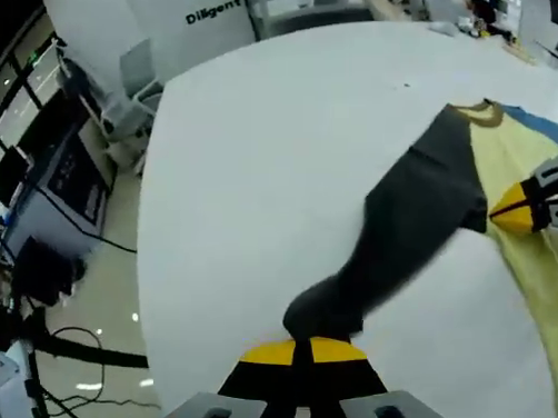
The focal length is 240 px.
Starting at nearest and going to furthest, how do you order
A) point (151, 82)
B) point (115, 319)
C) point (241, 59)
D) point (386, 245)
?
point (386, 245) < point (241, 59) < point (115, 319) < point (151, 82)

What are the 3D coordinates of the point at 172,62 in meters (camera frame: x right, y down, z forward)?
(-1.057, -1.434, 1.814)

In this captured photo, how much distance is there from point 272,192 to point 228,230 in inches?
2.43

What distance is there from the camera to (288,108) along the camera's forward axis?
1.143 feet

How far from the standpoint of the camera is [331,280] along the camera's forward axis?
0.601 ft

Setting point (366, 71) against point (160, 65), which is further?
point (160, 65)

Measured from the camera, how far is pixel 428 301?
0.152 meters

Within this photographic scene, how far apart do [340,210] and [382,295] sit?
90 mm

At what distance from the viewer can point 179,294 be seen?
0.213 metres

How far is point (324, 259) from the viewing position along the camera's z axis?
0.649ft

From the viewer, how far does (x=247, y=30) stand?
5.984ft

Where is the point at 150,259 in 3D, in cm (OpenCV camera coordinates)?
(-15.4, 5.6, 24.7)

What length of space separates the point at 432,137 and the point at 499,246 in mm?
158

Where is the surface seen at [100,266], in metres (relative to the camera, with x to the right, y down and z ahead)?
(-1.332, 0.375, 1.341)

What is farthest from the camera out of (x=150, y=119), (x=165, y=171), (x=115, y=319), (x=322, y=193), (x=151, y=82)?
(x=150, y=119)

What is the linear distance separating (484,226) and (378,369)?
0.554ft

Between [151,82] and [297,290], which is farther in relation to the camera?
[151,82]

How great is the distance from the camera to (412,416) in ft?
0.120

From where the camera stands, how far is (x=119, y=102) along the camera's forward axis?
1545 millimetres

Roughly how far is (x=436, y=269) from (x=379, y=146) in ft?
0.521

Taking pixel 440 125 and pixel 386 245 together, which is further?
pixel 440 125

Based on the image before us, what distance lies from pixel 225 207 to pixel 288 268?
0.344 feet

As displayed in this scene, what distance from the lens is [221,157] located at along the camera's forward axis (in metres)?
0.314
